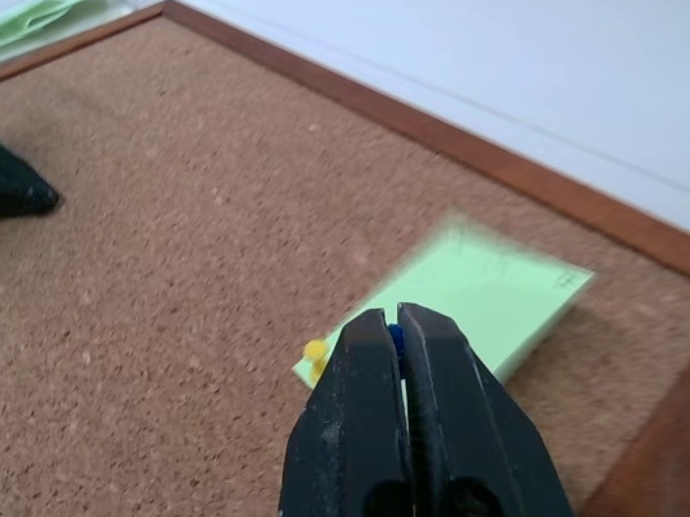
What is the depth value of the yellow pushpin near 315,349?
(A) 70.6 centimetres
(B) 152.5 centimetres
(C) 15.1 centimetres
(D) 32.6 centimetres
C
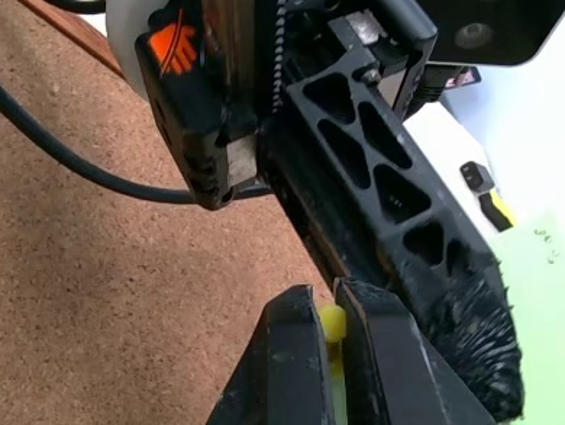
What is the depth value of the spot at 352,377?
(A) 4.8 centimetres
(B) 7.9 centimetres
B
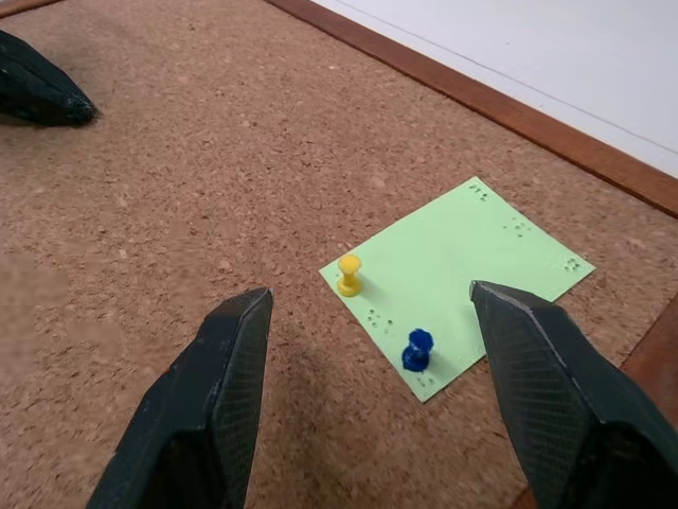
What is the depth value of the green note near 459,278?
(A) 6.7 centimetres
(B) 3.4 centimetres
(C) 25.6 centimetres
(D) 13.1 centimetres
D
